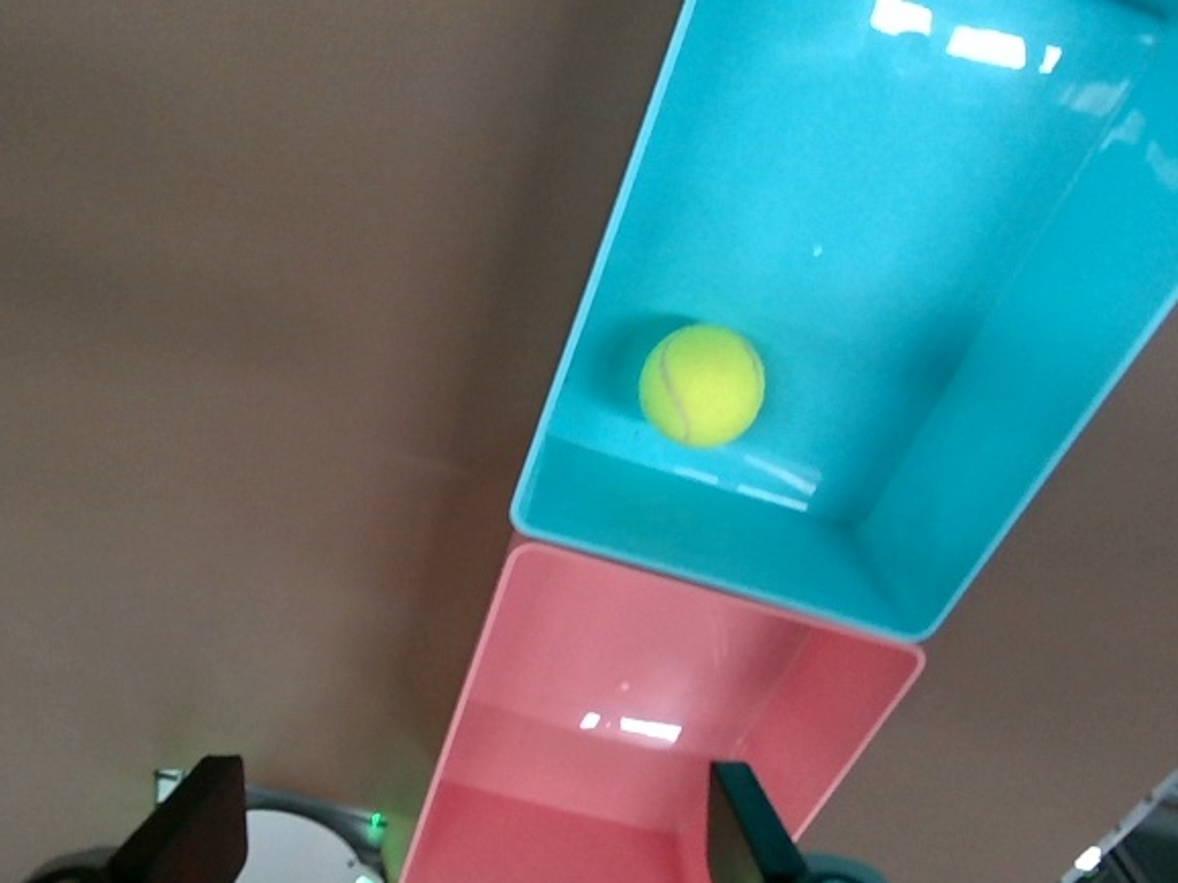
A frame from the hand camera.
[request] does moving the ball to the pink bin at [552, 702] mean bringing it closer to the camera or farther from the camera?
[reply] Farther.
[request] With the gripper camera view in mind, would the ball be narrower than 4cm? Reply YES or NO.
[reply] NO.
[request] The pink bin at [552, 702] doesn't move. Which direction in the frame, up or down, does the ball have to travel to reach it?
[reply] Down.
